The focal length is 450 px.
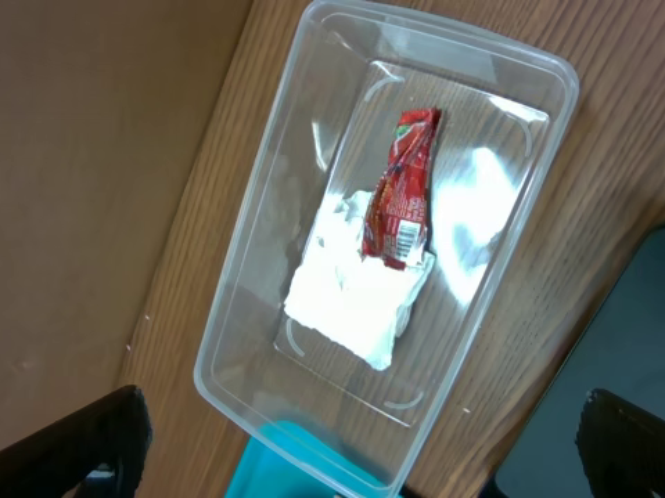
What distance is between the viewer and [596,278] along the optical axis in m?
0.324

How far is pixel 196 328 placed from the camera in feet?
1.639

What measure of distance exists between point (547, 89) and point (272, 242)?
0.802ft

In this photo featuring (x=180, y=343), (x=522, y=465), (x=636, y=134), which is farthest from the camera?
(x=180, y=343)

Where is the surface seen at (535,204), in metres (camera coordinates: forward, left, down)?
(0.337, -0.157, -0.035)

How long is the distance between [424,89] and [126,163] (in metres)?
0.271

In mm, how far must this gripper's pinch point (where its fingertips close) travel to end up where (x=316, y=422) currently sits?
373

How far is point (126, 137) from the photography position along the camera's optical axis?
401 millimetres

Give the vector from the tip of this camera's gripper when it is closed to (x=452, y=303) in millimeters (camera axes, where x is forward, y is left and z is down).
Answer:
(277, -95, 11)

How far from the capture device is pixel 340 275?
15.95 inches

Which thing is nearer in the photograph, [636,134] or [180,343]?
[636,134]

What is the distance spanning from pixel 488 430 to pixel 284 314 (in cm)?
21.1

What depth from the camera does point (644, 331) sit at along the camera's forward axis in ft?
1.018

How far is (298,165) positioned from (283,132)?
0.046 m

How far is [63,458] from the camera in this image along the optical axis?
7.2 centimetres

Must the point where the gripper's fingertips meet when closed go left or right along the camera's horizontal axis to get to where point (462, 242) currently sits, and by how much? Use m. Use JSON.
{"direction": "right", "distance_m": 0.101}

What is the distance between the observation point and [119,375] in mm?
561

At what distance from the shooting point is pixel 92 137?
375 mm

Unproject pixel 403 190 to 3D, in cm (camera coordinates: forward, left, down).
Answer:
(36.4, -5.9, -4.8)

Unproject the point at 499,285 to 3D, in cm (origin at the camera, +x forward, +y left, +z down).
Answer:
(35.5, -13.5, 3.0)

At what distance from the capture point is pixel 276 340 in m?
0.452

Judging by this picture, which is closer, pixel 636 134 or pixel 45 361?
pixel 636 134

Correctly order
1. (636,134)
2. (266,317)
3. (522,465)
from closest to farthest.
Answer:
(636,134)
(522,465)
(266,317)

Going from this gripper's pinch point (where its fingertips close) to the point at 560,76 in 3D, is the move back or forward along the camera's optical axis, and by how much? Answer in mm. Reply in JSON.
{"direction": "forward", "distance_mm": 144}

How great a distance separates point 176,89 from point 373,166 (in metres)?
0.194

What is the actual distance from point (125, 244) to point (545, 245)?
15.47 inches

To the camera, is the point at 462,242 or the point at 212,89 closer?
the point at 462,242
